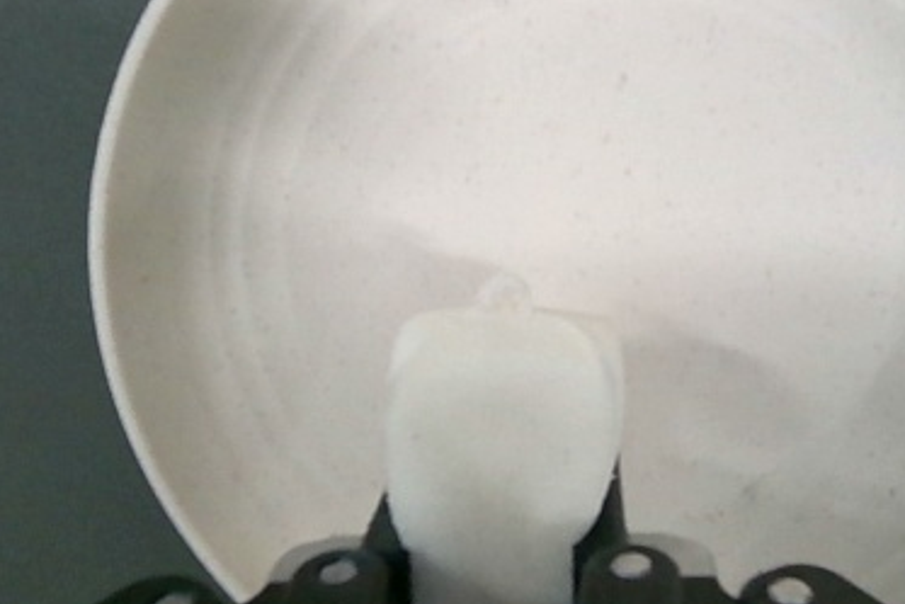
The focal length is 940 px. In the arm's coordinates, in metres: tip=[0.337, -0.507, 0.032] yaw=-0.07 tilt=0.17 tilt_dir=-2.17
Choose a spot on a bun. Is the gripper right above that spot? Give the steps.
Bun: pixel (498, 442)
Spot straight below the gripper: (511, 540)
Offset right in the picture ≈ 0.004 m
Offset up in the picture ≈ 0.035 m
Picture right, in the arm's axes = (cos(yaw), sin(yaw)) = (cos(-0.07), sin(-0.07)) = (0.998, -0.070)
Picture up, in the arm's axes = (-sin(yaw), cos(yaw)) = (0.070, 0.998)
Move = offset right * picture right + offset up * picture up = 0.004 * (0.998, -0.070) + 0.035 * (0.070, 0.998) = (0.006, 0.035) m
Target = tip + move = (0.337, -0.507) + (0.006, 0.035) = (0.343, -0.472) m
Distance to move = sqrt(0.006^2 + 0.035^2) = 0.036 m
Lined up (within 0.02 m)? 0.036 >= 0.02, so no
